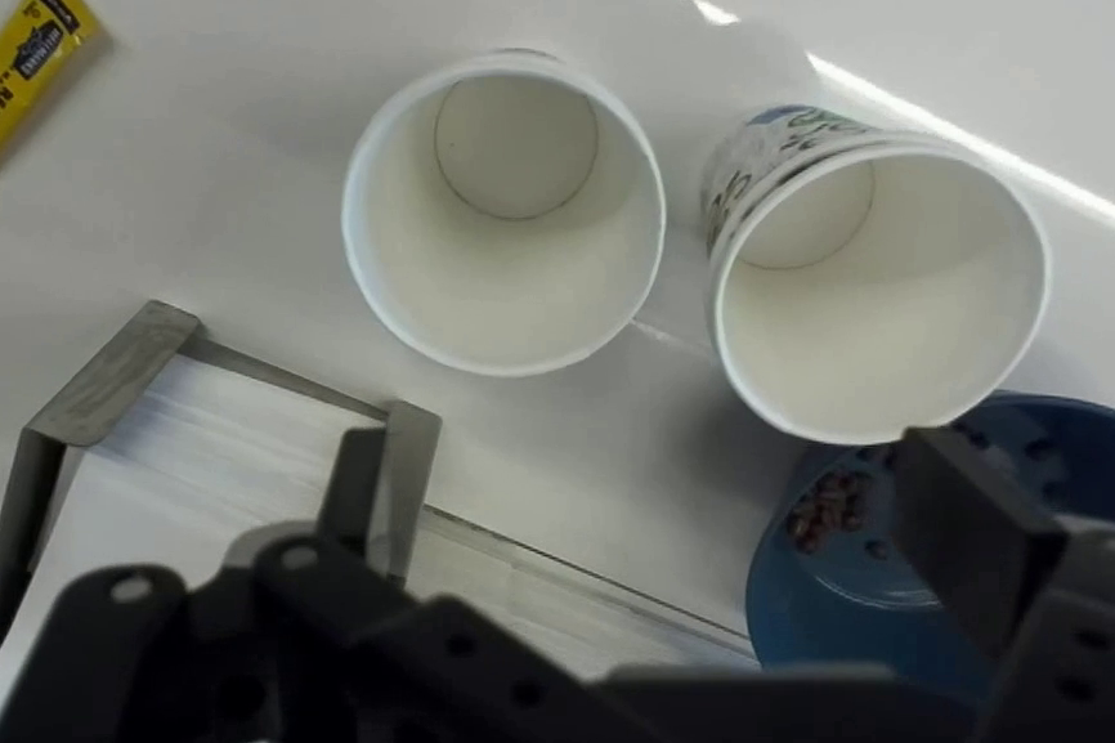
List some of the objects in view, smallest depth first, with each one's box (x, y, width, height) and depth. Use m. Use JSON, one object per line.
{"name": "white paper cup", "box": [704, 107, 347, 337], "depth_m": 0.336}
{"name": "white paper cup", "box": [341, 50, 325, 326], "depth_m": 0.374}

